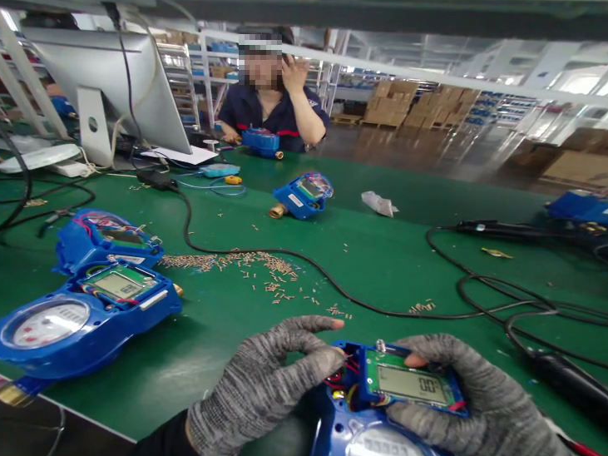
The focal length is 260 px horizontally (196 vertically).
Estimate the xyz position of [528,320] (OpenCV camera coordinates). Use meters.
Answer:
(0.348, 0.193, 0.406)

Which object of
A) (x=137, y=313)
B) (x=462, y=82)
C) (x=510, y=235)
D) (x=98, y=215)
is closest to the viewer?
(x=137, y=313)

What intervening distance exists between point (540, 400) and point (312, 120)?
1.162 meters

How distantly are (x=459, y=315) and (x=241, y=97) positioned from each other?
1381mm

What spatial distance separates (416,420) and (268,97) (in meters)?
1.372

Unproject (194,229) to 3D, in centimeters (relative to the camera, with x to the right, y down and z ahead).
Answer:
(-23.8, 0.5, 54.1)

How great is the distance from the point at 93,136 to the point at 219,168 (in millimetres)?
374

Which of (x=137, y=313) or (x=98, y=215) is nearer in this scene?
(x=137, y=313)

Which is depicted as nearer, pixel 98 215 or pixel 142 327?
pixel 142 327

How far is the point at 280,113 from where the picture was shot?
3.975ft

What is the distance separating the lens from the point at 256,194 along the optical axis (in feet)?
2.448

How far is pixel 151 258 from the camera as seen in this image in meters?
0.369

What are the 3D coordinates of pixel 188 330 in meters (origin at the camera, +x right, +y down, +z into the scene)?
(-0.157, 0.183, 0.318)

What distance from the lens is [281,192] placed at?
1.971 ft

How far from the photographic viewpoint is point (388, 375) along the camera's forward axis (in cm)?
18.8

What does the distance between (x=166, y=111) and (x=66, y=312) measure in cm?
69.9

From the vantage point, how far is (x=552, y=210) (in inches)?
33.41

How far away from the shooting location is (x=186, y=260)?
0.440m

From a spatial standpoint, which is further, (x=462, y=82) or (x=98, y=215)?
(x=462, y=82)

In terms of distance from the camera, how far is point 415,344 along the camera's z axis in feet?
0.651

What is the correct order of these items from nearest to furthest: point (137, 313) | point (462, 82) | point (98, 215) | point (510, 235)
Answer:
point (137, 313) → point (98, 215) → point (462, 82) → point (510, 235)

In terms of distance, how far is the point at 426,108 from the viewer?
868.8 cm

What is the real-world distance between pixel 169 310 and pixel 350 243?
0.382 meters
